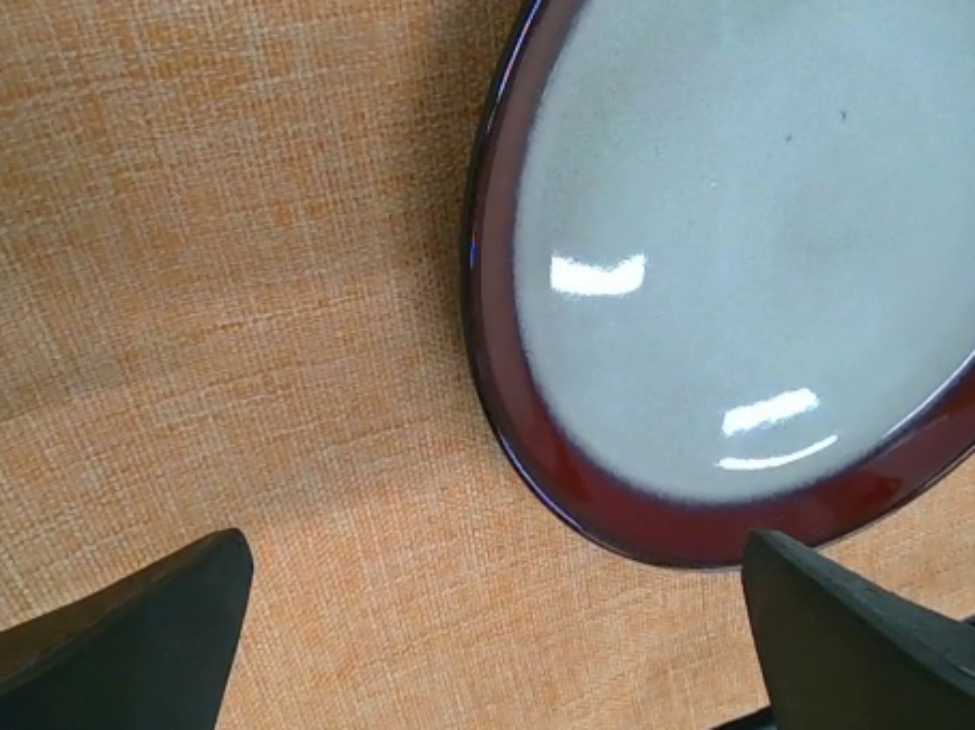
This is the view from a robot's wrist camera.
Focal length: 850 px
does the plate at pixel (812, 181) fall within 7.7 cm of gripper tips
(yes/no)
no

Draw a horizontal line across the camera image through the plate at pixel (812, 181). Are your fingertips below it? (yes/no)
yes

